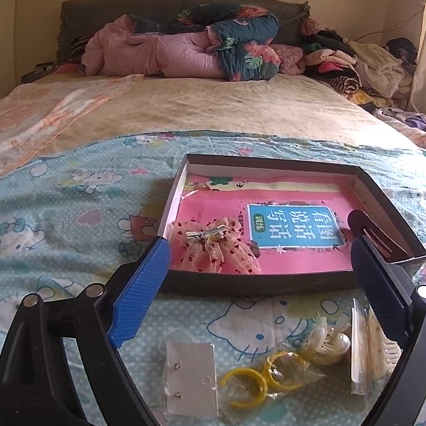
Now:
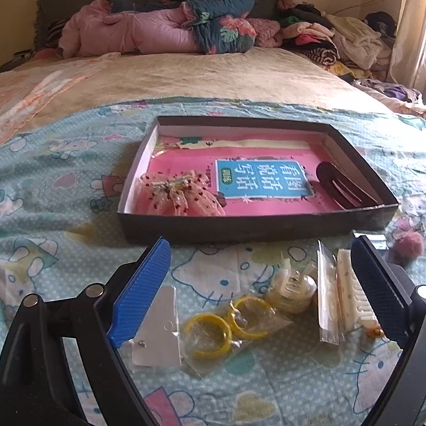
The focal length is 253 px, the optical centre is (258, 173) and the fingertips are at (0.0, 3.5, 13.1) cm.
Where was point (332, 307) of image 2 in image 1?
[362, 361]
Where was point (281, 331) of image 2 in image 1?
[314, 383]
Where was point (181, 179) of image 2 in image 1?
[215, 229]
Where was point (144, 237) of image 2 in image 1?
[177, 289]
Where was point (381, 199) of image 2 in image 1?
[411, 250]
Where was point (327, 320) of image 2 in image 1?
[358, 373]
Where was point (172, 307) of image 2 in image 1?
[211, 364]
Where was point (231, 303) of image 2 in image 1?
[268, 359]
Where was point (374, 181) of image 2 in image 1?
[404, 229]
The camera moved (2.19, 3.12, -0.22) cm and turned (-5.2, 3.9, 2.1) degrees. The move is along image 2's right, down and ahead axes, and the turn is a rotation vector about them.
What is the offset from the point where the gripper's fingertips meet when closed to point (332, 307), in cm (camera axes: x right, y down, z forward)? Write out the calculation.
Same point in image 1: (362, 361)
Lens distortion: too large to triangulate
Depth by eye ≈ 17.2 cm
Right of the camera ≈ 5.7 cm
Down from the camera ≈ 10.4 cm
From the fingertips = (right, down, depth) − fingertips = (5.7, 10.4, 17.2) − (0.0, 3.5, 13.1) = (5.7, 6.9, 4.1) cm
Would closing now pinch that exact spot? no
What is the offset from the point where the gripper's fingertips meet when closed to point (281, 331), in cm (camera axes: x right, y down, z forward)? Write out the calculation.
Same point in image 1: (314, 383)
Lens distortion: too large to triangulate
Depth by eye ≈ 17.5 cm
Right of the camera ≈ 1.9 cm
Down from the camera ≈ 12.7 cm
From the fingertips = (right, down, depth) − fingertips = (1.9, 12.7, 17.5) − (0.0, 3.5, 13.1) = (1.9, 9.2, 4.4) cm
Would closing now pinch that exact spot? no
